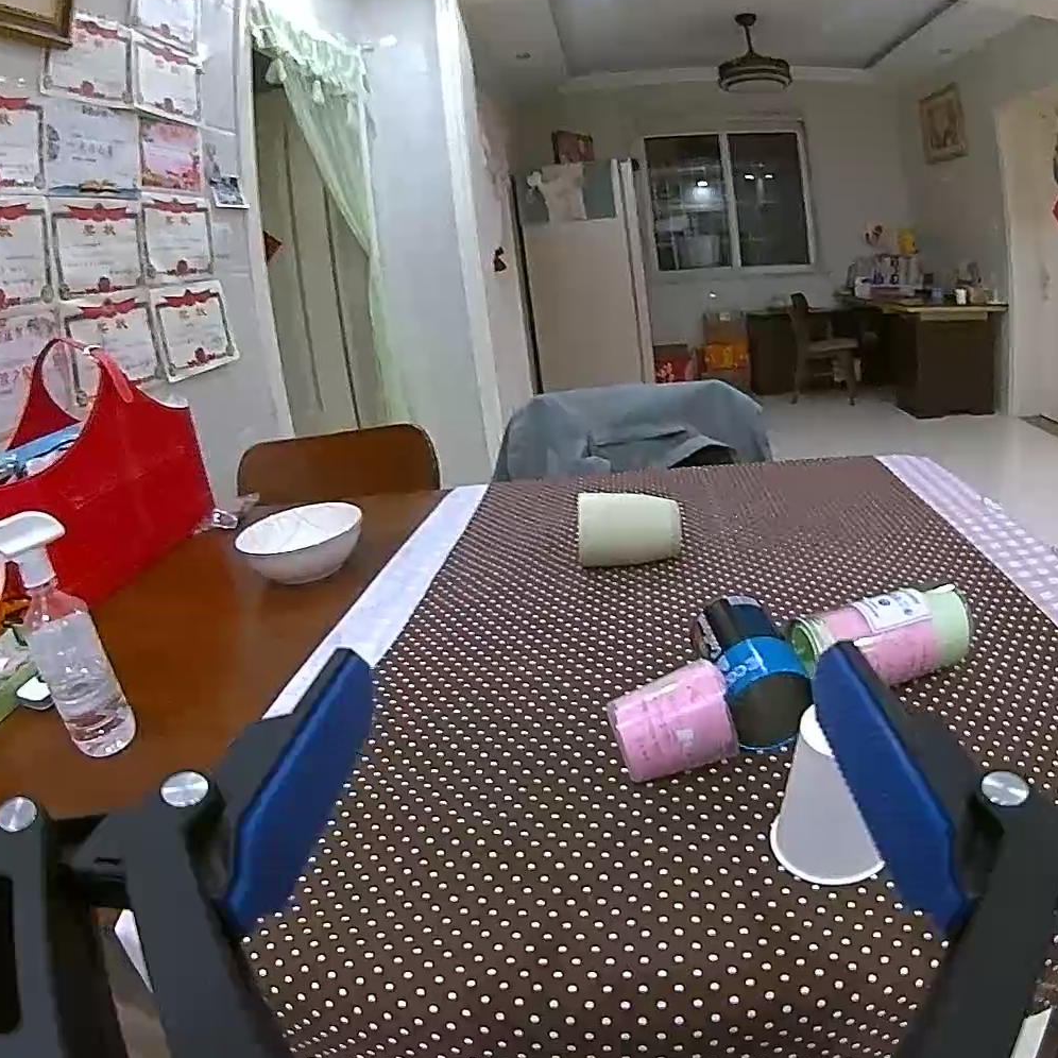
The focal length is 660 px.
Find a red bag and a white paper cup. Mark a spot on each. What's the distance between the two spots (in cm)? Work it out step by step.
Red bag: pixel (126, 491), depth ≈ 79.0 cm
White paper cup: pixel (623, 529), depth ≈ 66.3 cm
Offset in the image plane ≈ 71.6 cm
Depth offset = 79.0 - 66.3 = 12.7 cm
Straight-line distance = √(offset in the image plane² + depth offset²) = √(71.6² + 12.7²) = 72.7 cm
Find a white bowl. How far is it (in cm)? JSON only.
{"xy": [268, 548], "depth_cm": 75.9}
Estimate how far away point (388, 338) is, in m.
2.429
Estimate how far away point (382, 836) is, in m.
0.348
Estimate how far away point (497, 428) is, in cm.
274.1
